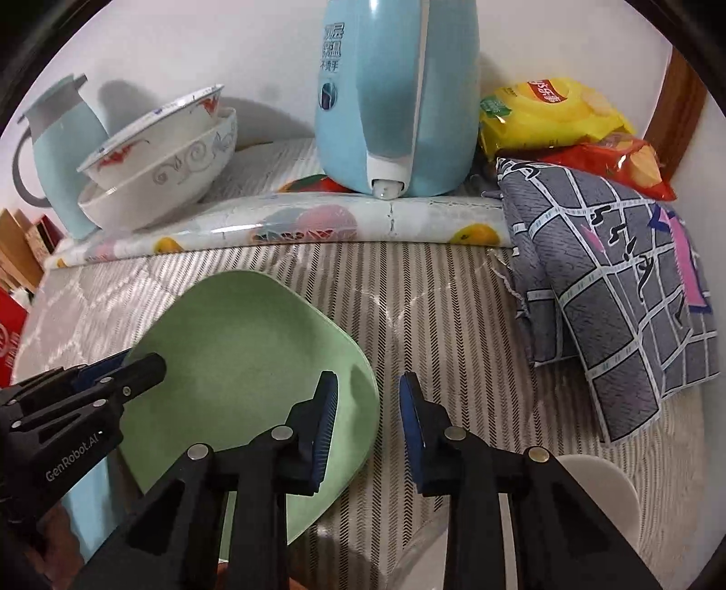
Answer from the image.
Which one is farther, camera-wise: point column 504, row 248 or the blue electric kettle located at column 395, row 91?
I'd go with point column 504, row 248.
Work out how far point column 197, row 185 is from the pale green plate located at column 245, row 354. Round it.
I get 6 inches.
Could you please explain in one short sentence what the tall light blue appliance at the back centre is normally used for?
It is normally used for boiling water.
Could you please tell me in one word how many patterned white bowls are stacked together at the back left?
Two
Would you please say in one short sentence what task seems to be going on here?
Dishes on a table seem to be being handled with grippers.
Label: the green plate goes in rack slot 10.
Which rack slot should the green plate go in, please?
Rack slot 10
